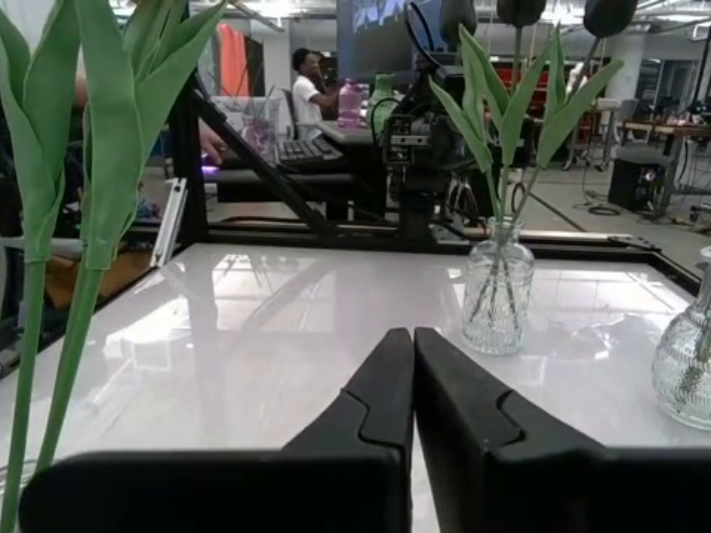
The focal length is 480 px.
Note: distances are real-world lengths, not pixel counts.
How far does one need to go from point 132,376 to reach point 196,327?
100 mm

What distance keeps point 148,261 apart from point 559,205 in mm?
4117

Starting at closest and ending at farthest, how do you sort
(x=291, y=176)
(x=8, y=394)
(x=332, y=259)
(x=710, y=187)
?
(x=8, y=394) → (x=332, y=259) → (x=291, y=176) → (x=710, y=187)

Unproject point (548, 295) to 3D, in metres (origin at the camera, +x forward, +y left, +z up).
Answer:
(0.629, -0.256, -0.038)

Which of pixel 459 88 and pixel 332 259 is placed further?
pixel 332 259

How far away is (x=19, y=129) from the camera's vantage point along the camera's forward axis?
0.167m

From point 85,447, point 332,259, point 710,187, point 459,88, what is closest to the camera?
point 85,447

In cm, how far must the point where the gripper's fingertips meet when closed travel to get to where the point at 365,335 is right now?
41.4

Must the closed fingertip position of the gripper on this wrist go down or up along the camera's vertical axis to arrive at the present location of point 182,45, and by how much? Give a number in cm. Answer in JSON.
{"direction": "up", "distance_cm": 10.6}

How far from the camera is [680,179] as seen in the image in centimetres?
435.3

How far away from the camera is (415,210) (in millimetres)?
764

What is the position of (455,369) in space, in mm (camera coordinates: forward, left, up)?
(82, -17, -18)

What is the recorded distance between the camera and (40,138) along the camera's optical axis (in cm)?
16.9

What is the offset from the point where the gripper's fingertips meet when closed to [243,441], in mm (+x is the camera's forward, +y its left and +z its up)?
(251, 96, -112)

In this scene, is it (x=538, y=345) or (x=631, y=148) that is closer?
(x=538, y=345)

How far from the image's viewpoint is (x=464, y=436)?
67mm

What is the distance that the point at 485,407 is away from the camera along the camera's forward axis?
6.8cm

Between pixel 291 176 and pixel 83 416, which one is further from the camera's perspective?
pixel 291 176

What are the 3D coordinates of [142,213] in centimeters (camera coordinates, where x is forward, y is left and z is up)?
(83.0, 36.4, 9.0)

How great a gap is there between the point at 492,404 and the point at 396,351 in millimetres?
26

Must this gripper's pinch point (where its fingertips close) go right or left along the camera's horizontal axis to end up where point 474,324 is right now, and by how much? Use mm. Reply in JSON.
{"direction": "right", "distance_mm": 104}

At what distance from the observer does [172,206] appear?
724mm

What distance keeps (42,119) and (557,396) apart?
409 mm

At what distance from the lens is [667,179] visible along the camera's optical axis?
13.576ft

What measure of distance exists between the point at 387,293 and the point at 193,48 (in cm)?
46.6

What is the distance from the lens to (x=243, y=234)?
847 mm

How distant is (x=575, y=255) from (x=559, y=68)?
48.9 cm
